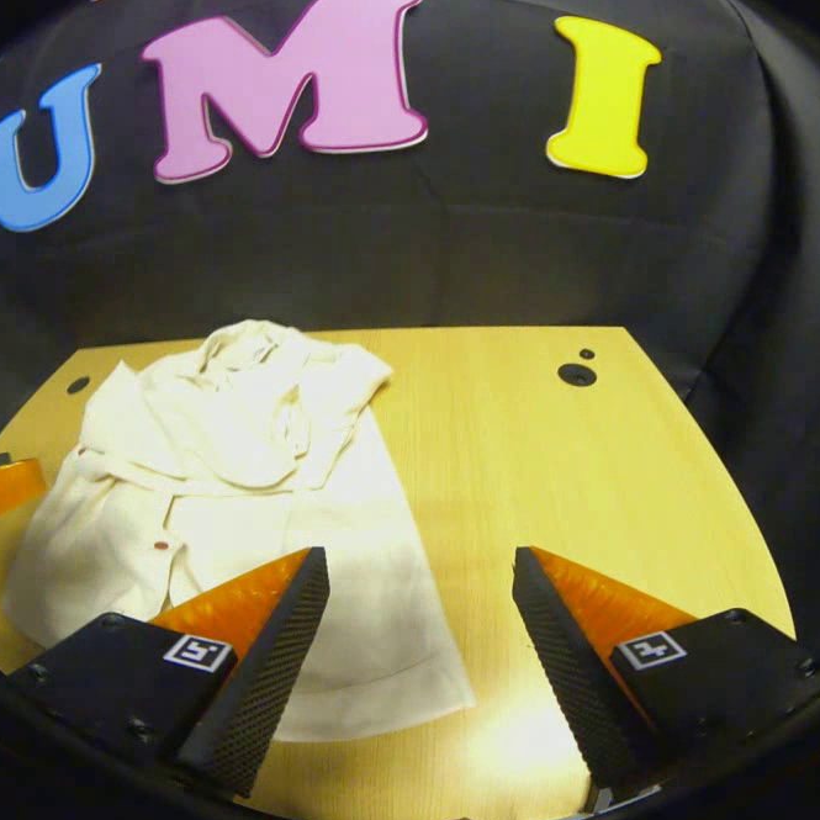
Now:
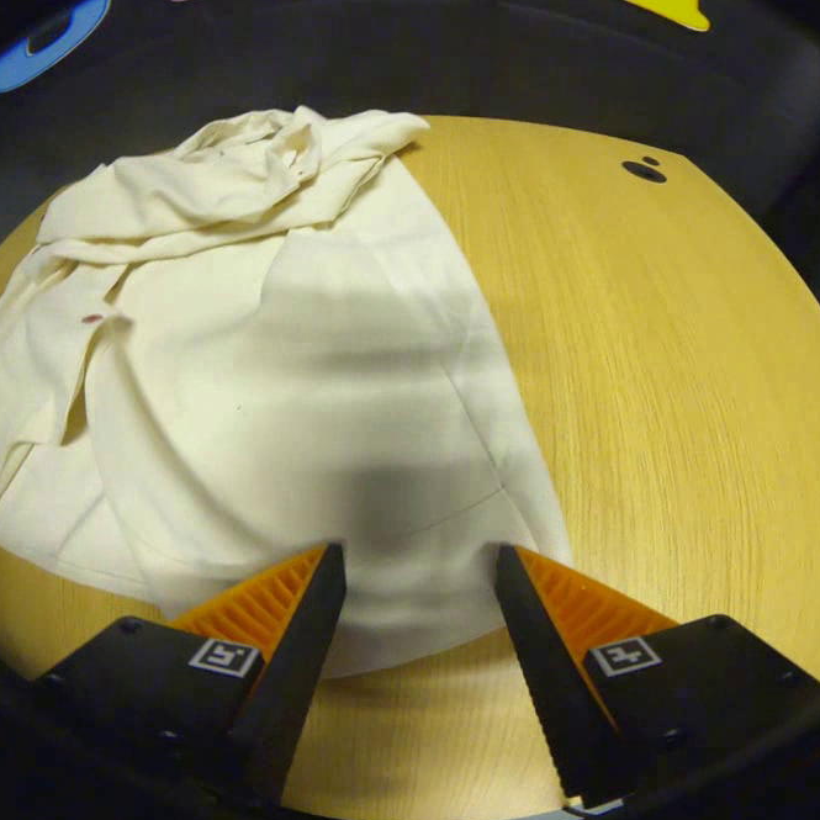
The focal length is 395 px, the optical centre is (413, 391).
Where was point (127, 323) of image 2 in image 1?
[184, 547]
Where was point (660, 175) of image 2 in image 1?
[591, 374]
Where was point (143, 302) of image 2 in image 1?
[190, 530]
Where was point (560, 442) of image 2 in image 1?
[469, 638]
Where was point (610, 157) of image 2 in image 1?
[549, 361]
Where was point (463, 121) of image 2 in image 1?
[424, 333]
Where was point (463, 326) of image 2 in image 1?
[410, 570]
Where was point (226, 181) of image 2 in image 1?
[240, 437]
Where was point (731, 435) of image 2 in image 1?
hidden
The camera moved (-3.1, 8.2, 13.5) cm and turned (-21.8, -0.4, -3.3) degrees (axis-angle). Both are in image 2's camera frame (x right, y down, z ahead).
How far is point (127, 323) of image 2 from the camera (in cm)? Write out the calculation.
Match in image 1: (184, 547)
Lens distortion: too large to triangulate
Estimated depth ≈ 20.1 cm
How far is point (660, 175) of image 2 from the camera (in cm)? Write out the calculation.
Match in image 1: (591, 374)
Lens distortion: too large to triangulate
Estimated depth ≈ 33.3 cm
